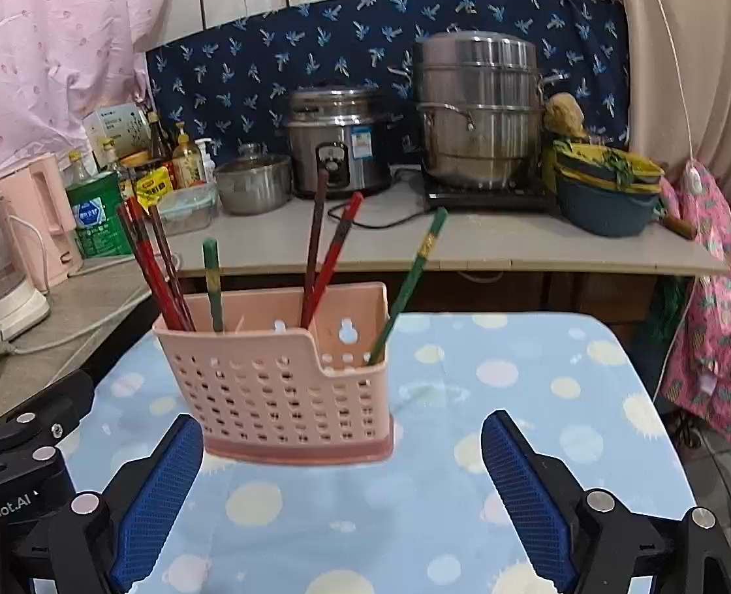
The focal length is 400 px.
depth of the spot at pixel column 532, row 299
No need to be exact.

765 mm

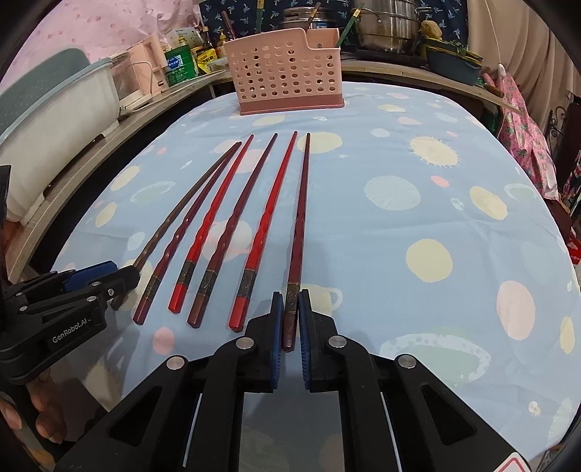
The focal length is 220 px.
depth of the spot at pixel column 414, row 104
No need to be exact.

317 mm

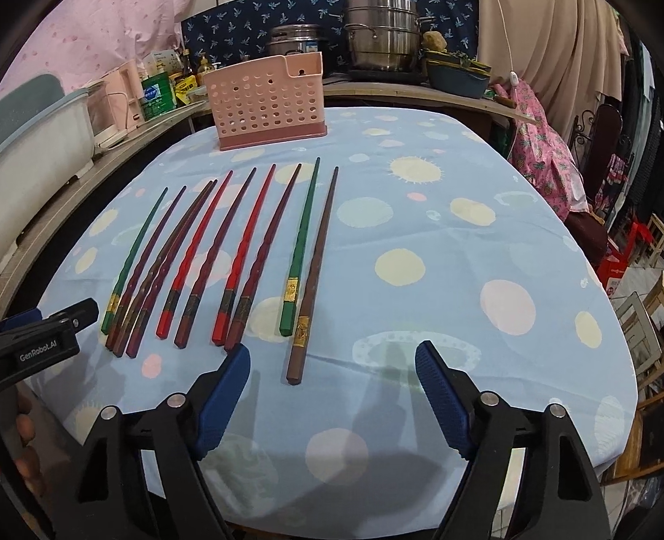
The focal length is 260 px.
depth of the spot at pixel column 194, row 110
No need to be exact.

560 mm

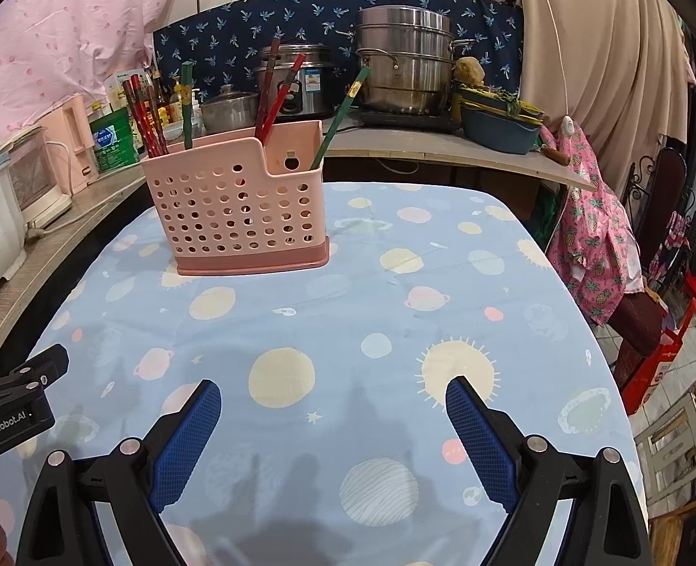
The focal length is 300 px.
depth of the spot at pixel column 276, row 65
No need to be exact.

684 mm

